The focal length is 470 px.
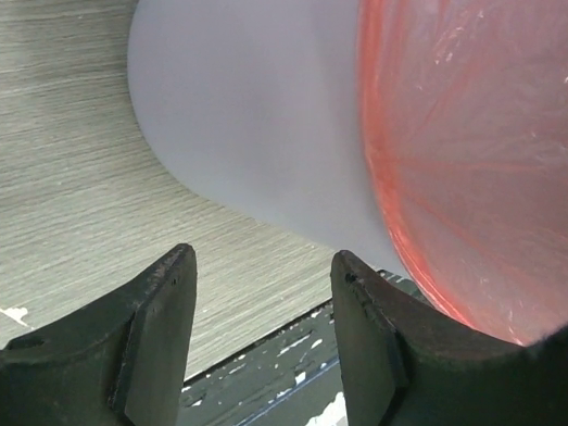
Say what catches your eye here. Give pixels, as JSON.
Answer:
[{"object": "bin wall", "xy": [255, 98]}]

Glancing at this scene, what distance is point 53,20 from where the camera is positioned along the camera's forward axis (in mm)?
255

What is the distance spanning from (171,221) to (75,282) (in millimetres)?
73

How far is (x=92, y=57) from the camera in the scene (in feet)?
0.892

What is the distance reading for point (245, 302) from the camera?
0.380m

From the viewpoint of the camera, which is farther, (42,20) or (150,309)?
(42,20)

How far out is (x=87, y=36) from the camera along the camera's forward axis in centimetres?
26.8

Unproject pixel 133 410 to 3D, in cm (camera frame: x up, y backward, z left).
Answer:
(-3.3, -7.9, 2.6)

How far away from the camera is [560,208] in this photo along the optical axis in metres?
0.107

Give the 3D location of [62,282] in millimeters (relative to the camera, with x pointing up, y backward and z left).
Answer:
(-42, -282, 135)

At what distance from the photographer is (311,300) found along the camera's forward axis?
430mm

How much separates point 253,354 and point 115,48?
25.8 cm

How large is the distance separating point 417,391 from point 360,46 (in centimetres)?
10.1

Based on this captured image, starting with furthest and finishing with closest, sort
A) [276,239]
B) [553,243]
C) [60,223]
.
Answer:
[276,239] → [60,223] → [553,243]

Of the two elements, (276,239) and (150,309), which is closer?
(150,309)

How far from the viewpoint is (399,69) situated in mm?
126

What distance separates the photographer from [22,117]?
0.829ft

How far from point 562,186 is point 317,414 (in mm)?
404
